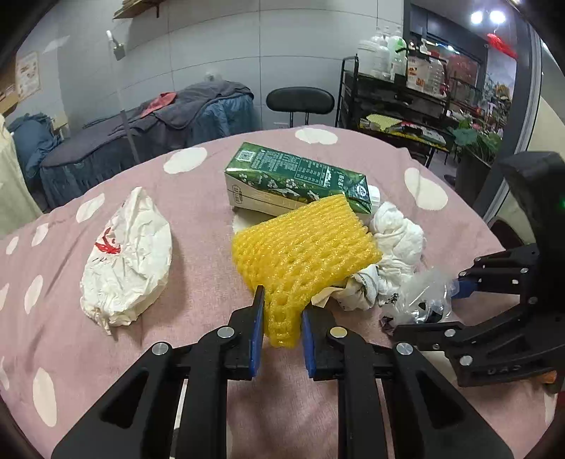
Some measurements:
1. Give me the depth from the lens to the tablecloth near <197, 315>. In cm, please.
It's roughly 13.9 centimetres from the lens.
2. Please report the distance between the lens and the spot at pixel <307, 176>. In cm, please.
It's roughly 16.4 centimetres from the lens.
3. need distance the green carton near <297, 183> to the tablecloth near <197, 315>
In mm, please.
Estimated: 122 millimetres.
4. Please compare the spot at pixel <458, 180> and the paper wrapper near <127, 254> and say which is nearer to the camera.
That's the paper wrapper near <127, 254>.
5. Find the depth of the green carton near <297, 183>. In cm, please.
That's 16.2 centimetres.
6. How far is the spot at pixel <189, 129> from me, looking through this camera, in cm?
It's 57.5 centimetres away.
